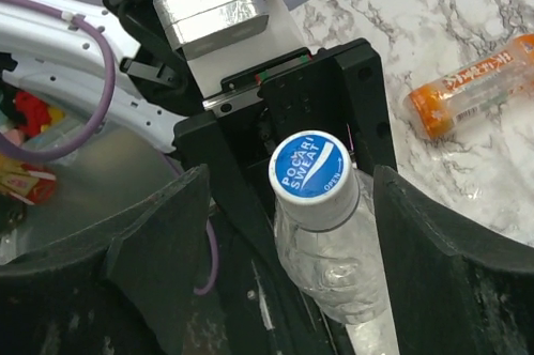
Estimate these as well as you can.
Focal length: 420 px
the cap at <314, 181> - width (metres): 0.028
